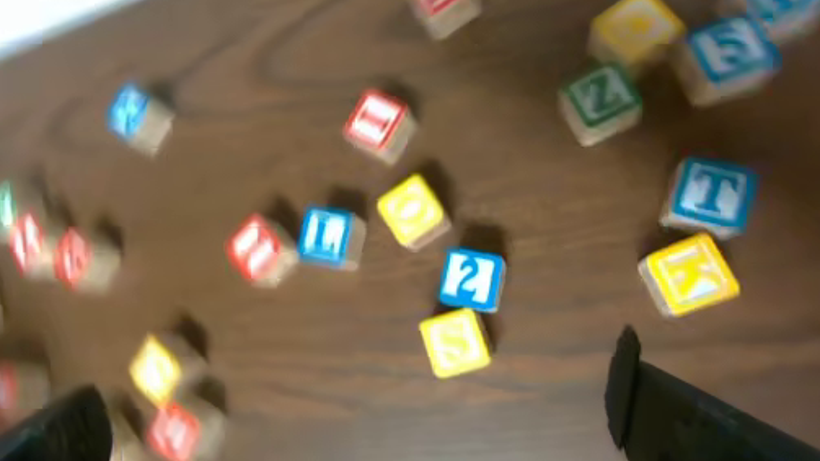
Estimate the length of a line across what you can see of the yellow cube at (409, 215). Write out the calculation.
Physical size ≈ 3.3 cm
Edges: (390, 229), (438, 196)
Size in the image = √((438 − 390)² + (229 − 196)²) = 58 px
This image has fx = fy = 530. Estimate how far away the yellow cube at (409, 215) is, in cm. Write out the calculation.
Depth = focal length × physical size ÷ size in the image = 530 × 3.3 ÷ 58 = 30.2 cm
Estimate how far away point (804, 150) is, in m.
0.268
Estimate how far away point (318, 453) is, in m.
0.327
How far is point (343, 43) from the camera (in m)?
0.370
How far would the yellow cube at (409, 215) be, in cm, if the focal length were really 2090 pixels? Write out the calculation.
Depth = focal length × physical size ÷ size in the image = 2090 × 3.3 ÷ 58 = 118.9 cm
